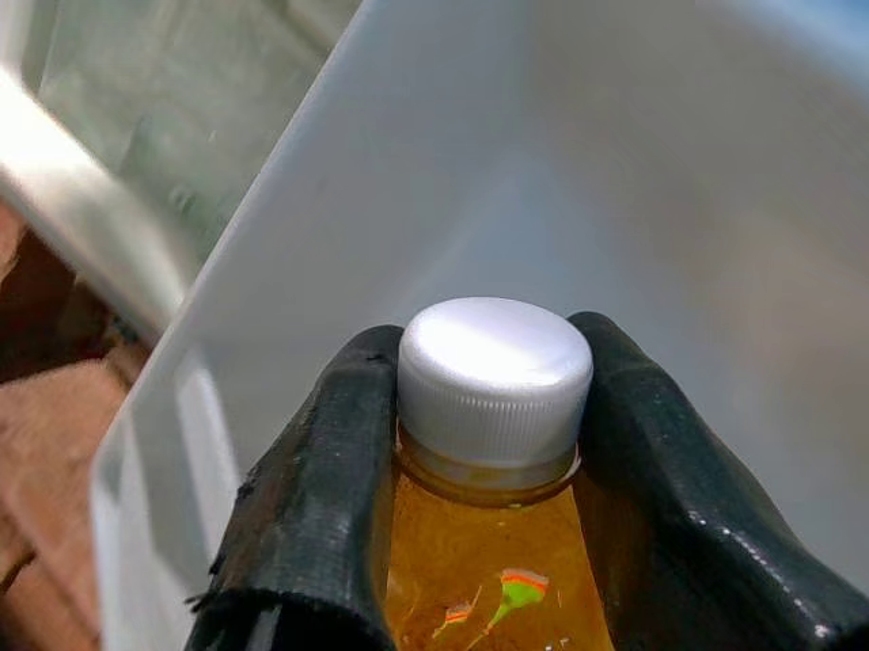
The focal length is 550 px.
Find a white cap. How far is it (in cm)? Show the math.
Pixel: (493, 369)
Edge pixels: (397, 386), (584, 401)
Size in pixels = √((584 - 397)² + (401 - 386)²) = 188 px
Actual size ≈ 2.5 cm
Depth = focal length × actual size / size in pixels = 550 × 2.5 / 188 = 7.3 cm
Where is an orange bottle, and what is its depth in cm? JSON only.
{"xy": [490, 573], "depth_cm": 7.9}
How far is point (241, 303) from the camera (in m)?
0.20
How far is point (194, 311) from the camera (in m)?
0.21
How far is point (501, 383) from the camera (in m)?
0.07
